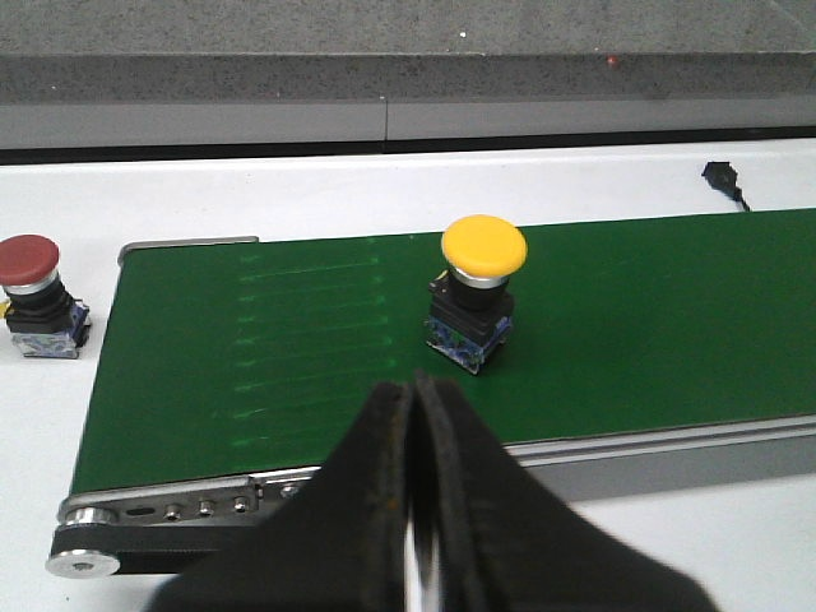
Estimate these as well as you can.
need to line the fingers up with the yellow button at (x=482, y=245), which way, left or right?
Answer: right
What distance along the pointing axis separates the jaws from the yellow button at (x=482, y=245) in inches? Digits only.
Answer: 6.9
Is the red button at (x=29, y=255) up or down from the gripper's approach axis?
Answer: down
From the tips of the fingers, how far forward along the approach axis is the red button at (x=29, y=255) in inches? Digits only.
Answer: 9.5
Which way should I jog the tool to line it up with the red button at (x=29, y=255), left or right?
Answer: left
